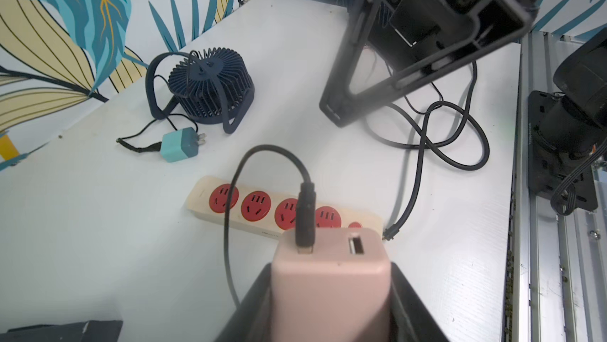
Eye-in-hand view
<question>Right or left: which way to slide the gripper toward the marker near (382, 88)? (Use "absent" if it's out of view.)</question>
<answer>absent</answer>
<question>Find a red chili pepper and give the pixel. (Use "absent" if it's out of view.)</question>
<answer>absent</answer>
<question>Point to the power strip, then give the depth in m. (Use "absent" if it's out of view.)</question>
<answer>(283, 216), 0.288 m</answer>
